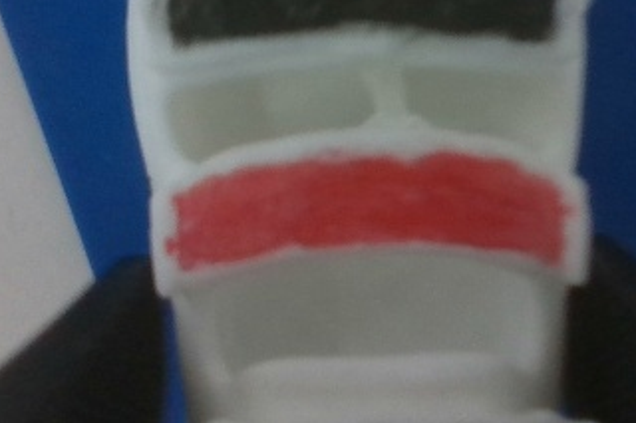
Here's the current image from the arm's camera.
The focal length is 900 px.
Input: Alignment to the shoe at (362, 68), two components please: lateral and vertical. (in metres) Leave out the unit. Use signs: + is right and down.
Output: -0.002, -0.038
